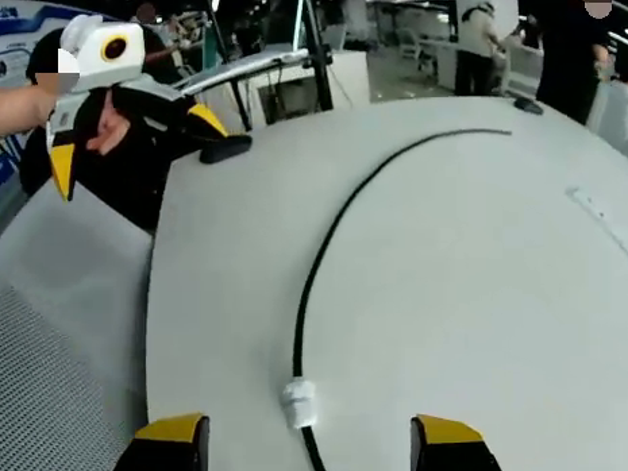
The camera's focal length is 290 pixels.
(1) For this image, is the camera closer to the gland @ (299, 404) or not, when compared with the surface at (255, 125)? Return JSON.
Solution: {"value": true}
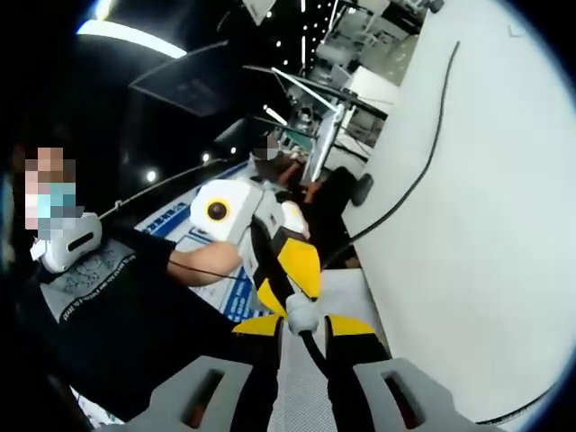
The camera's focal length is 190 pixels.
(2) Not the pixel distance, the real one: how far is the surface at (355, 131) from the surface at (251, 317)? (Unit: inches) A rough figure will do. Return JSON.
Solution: {"value_in": 95}
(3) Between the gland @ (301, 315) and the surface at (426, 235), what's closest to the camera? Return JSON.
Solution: {"value": "gland @ (301, 315)"}
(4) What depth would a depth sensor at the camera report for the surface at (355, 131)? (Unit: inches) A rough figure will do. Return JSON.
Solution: {"value_in": 85}
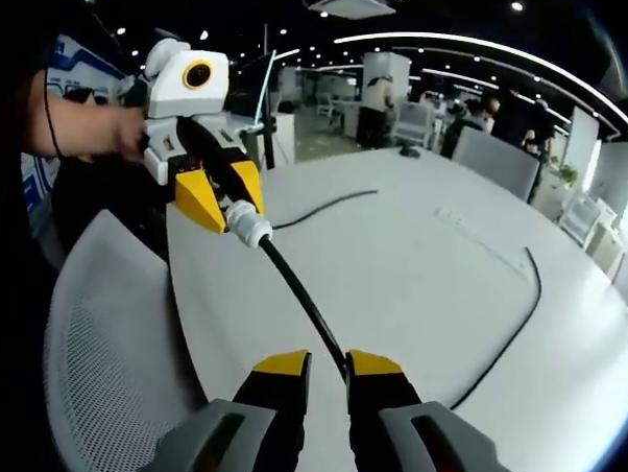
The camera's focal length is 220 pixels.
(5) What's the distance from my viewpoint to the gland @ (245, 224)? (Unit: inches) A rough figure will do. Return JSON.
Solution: {"value_in": 5}
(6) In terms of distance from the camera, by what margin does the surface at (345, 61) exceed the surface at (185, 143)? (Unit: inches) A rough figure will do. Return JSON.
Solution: {"value_in": 155}
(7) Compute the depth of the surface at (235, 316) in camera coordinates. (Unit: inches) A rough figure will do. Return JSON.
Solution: {"value_in": 11}
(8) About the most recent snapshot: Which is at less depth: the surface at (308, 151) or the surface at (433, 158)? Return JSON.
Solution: {"value": "surface at (433, 158)"}
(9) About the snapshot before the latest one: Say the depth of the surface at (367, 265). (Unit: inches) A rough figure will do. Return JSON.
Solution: {"value_in": 14}
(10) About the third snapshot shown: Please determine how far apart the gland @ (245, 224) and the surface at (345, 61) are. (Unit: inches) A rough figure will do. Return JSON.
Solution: {"value_in": 232}
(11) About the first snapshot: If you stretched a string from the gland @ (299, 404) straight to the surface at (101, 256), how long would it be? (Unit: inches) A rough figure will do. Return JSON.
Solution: {"value_in": 11}
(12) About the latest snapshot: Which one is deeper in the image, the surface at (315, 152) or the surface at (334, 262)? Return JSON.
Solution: {"value": "surface at (315, 152)"}
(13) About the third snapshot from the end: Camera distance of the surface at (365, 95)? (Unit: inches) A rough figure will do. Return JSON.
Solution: {"value_in": 73}
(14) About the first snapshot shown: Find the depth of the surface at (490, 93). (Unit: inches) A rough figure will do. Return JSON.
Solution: {"value_in": 102}
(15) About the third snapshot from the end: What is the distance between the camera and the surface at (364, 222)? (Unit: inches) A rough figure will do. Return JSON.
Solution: {"value_in": 12}
